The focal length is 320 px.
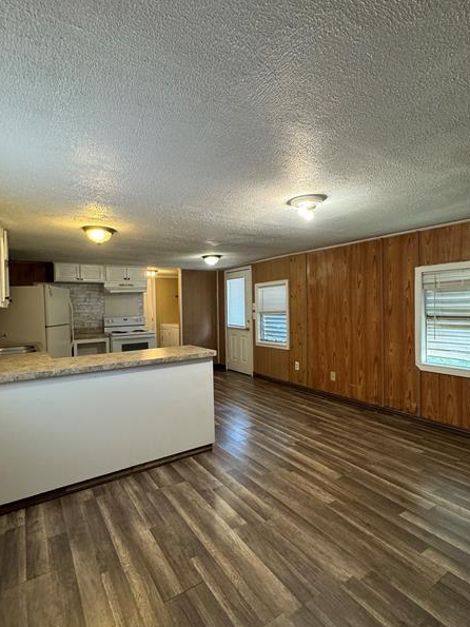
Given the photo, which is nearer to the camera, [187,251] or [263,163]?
[263,163]

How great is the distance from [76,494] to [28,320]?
8.57 ft

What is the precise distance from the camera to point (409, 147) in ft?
5.53

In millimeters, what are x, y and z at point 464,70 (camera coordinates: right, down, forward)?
(800, -851, 1130)

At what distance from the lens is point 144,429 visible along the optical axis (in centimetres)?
277

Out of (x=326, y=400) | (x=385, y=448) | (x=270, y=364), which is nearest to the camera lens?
(x=385, y=448)

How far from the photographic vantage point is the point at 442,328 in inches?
141

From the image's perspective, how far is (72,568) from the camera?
1712 millimetres

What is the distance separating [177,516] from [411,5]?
8.81 ft

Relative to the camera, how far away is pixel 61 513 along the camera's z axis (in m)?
2.19

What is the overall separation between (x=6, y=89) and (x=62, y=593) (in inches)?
88.3

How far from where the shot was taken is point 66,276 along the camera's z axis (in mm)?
5443

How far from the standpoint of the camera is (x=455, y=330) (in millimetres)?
3463

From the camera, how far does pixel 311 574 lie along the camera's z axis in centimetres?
166

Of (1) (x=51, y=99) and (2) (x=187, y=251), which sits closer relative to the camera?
(1) (x=51, y=99)

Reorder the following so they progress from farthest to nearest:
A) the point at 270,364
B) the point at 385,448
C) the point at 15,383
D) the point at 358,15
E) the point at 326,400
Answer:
the point at 270,364 > the point at 326,400 > the point at 385,448 > the point at 15,383 > the point at 358,15

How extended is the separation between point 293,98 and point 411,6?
1.50 ft

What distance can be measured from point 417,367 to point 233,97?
3.62 meters

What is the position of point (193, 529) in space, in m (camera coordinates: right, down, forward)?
(-0.27, 1.37, 2.01)

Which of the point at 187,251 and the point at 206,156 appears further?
the point at 187,251

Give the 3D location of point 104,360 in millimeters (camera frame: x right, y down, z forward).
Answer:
(-1080, 394, 2620)

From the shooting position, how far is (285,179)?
2095 mm

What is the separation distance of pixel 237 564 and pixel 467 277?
338 cm
